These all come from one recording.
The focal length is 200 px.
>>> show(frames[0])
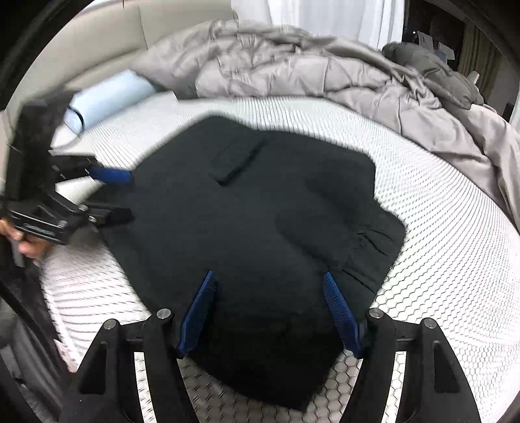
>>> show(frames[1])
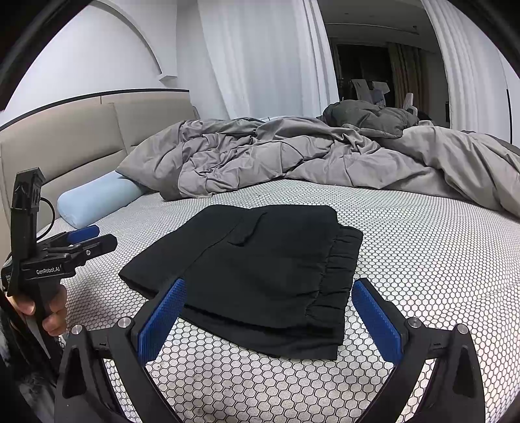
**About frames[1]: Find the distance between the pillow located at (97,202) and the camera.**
24.0 inches

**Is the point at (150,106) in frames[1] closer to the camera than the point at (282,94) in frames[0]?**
nope

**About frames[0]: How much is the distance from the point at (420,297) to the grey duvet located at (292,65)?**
25.9 inches

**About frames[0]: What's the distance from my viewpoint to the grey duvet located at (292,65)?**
18.9 inches

